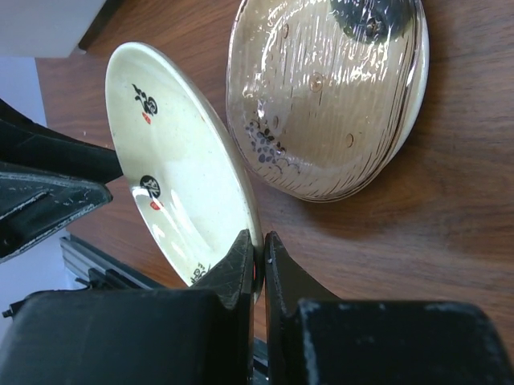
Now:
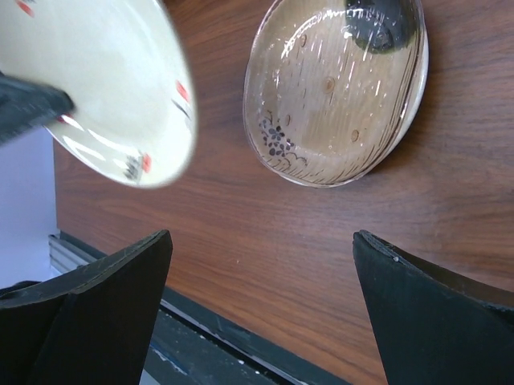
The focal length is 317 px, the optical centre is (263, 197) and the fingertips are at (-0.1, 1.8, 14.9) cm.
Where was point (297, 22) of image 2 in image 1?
[277, 11]
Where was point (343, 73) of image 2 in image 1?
[332, 68]
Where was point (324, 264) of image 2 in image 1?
[326, 275]
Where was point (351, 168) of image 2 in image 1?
[347, 178]
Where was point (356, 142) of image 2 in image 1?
[351, 148]
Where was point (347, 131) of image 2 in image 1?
[340, 135]
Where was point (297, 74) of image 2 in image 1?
[282, 71]
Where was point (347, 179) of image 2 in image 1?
[343, 192]
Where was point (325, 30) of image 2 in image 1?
[309, 18]
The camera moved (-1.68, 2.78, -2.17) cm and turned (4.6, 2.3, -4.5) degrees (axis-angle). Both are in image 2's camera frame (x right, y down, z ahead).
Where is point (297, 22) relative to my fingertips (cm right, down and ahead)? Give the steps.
In image 1: (277, 11)
Lens distortion: small
With the camera's turn undone = (277, 11) rotated by (-4.6, -2.3, 4.5) degrees = (277, 45)
Disparity in y = 45 − 22 = 23 px
Pixels from centre = 45 − 197 = -152 px
Depth = (focal length × move down − pixels from centre × move ahead) ÷ disparity = (317 × 2.78 − (-152) × (-2.17)) ÷ 23 = (881.26 − 329.84) ÷ 23 = 551.42 ÷ 23 = 24.0 cm
Right of the camera ≈ 2.6 cm
Down from the camera ≈ -13.4 cm
From the fingertips = (right, down, depth) − fingertips = (2.6, -13.4, 24.0) − (-0.1, 1.8, 14.9) = (2.7, -15.2, 9.1) cm
Between the fingers? no
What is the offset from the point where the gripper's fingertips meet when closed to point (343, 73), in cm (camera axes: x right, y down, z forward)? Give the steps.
In image 1: (332, 68)
Lens distortion: small
With the camera's turn undone = (332, 68) rotated by (-4.6, -2.3, 4.5) degrees = (326, 103)
Disparity in y = 103 − 73 = 30 px
Pixels from centre = 103 − 197 = -94 px
Depth = (focal length × move down − pixels from centre × move ahead) ÷ disparity = (317 × 2.78 − (-94) × (-2.17)) ÷ 30 = (881.26 − 203.98) ÷ 30 = 677.28 ÷ 30 = 22.6 cm
Right of the camera = (x − centre x) × depth ÷ focal length = (343 − 263) × 22.6 ÷ 317 = 5.7 cm
Down from the camera = (y − centre y) × depth ÷ focal length = (73 − 197) × 22.6 ÷ 317 = -8.8 cm
From the fingertips = (right, down, depth) − fingertips = (5.7, -8.8, 22.6) − (-0.1, 1.8, 14.9) = (5.8, -10.6, 7.7) cm
Between the fingers? no
